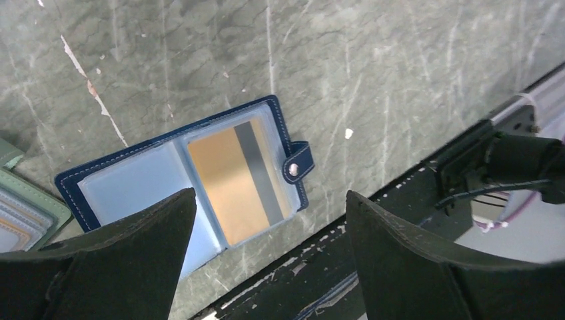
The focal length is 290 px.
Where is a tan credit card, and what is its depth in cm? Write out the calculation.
Position in the image: (232, 157)
Edge pixels: (222, 130), (261, 231)
Span in the image = √((261 − 222)² + (231 − 130)²) = 108 px
Actual span ≈ 8.5 cm
Depth = focal length × actual span / span in the image = 290 × 8.5 / 108 = 22.8 cm
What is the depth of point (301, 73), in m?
0.240
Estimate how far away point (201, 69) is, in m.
0.205
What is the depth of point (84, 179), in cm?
16.2
